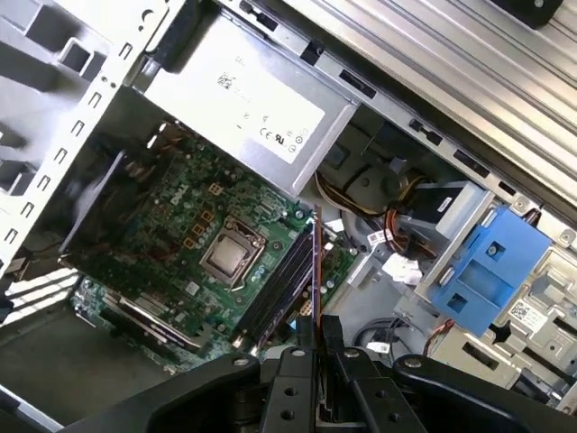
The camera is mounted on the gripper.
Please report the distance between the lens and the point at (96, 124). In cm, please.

23.6 centimeters

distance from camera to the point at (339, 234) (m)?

0.396 meters

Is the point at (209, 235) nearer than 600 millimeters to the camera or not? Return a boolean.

True

